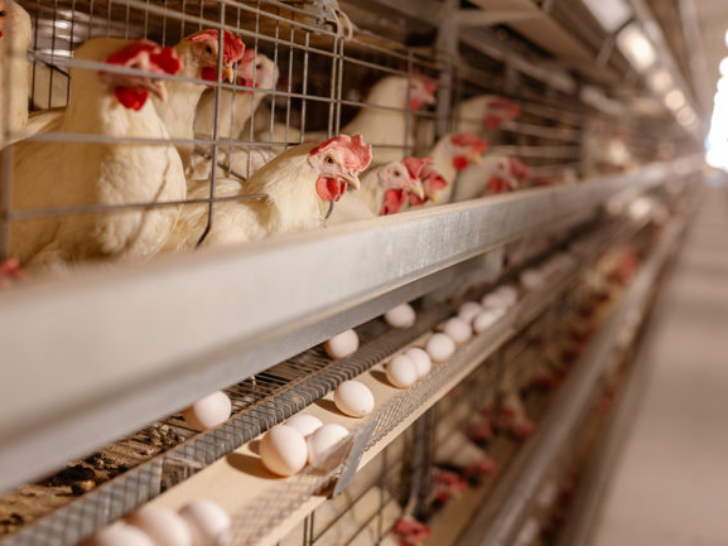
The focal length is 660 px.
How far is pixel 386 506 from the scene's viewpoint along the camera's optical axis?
1713mm

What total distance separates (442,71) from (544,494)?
152 cm

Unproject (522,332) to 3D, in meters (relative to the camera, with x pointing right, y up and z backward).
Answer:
(0.79, -0.29, -3.26)

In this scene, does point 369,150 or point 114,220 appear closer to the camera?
point 114,220

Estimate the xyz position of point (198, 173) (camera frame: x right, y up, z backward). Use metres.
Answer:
(-0.30, 0.18, -1.22)

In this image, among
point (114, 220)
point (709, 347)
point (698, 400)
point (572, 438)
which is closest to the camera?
point (114, 220)

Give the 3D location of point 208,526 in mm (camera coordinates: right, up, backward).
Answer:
(-163, -267, -694)

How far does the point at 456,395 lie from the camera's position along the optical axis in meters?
2.41

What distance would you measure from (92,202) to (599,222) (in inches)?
182

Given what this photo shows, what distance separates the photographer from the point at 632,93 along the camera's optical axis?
513 cm

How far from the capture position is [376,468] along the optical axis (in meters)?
1.73

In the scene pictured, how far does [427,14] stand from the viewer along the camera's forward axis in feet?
5.91

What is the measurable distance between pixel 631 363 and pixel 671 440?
1068mm

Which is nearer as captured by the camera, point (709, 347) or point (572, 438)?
point (572, 438)

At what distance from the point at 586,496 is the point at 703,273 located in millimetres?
5680

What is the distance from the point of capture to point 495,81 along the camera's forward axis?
86.7 inches

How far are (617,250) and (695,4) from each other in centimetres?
212

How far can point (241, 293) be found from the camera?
525mm

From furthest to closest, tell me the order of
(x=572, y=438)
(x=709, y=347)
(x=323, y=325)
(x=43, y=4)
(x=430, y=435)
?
(x=709, y=347) > (x=572, y=438) > (x=430, y=435) > (x=43, y=4) > (x=323, y=325)

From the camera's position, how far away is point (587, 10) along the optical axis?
7.37ft

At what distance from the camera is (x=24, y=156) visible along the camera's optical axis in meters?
0.84

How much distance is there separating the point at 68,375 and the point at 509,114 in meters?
2.06

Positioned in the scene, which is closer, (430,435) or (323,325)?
(323,325)
